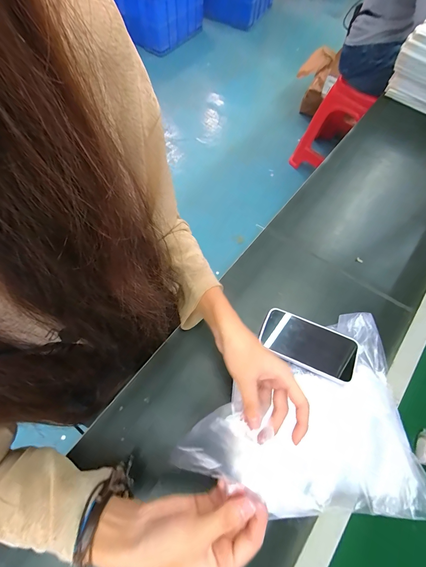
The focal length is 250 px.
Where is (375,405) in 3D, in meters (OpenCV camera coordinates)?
(0.226, 0.171, 0.352)

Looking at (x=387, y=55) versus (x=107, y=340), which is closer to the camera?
(x=107, y=340)

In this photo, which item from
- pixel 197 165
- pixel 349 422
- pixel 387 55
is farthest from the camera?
pixel 197 165

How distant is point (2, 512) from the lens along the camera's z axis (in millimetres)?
259

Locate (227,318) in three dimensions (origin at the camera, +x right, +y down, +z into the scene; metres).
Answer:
(0.018, 0.042, 0.307)

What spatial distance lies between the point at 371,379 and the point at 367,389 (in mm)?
19

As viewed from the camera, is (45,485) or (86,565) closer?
(86,565)

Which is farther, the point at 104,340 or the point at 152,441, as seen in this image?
the point at 152,441

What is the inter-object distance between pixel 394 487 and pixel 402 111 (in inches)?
34.12

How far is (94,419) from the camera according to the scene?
0.353m

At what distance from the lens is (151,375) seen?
1.339 ft

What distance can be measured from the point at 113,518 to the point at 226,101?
2.469m

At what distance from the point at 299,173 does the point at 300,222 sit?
1247 millimetres

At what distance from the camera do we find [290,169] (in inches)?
62.91

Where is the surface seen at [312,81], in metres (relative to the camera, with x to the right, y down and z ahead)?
(0.605, -1.224, 1.531)

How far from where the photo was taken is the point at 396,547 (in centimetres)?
73.8

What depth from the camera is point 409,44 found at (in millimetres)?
574

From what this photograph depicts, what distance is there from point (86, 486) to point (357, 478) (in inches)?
13.05

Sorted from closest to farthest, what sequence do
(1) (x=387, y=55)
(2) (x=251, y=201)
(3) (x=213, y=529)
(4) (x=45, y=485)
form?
(3) (x=213, y=529) → (4) (x=45, y=485) → (1) (x=387, y=55) → (2) (x=251, y=201)

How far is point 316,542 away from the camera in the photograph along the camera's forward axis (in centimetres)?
30.8

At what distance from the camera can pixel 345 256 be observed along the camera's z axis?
492 mm

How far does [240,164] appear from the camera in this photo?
1704mm

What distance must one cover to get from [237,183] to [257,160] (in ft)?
0.794
